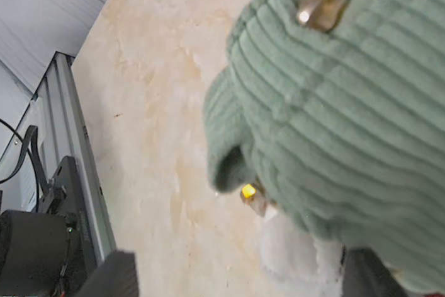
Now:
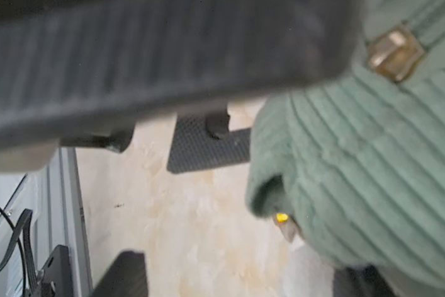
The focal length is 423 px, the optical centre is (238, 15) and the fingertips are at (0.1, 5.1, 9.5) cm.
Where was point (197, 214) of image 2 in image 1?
[188, 107]
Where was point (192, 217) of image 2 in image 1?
[184, 110]
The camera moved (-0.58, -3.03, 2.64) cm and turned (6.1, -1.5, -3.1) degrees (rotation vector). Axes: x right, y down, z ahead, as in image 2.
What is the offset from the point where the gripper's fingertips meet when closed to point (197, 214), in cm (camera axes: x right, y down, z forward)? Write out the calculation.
Match in image 1: (188, 107)
Lens distortion: small, but non-square pixels can throw off triangulation
Depth ≈ 29.7 cm
Right of the camera ≈ -2.9 cm
Down from the camera ≈ 12.9 cm
Offset = (right, down, depth) − fingertips = (-2.9, 12.9, 29.7) − (0.1, 5.1, 9.5) = (-3.0, 7.8, 20.2) cm
Would closing now pinch that exact spot? no
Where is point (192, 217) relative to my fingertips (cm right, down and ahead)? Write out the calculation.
Match in image 1: (184, 110)
Lens distortion: small, but non-square pixels can throw off triangulation
Depth ≈ 30.1 cm
Right of the camera ≈ -3.3 cm
Down from the camera ≈ 13.3 cm
Offset = (right, down, depth) − fingertips = (-3.3, 13.3, 30.1) − (0.1, 5.1, 9.5) = (-3.4, 8.2, 20.6) cm
Would closing now pinch that exact spot? no
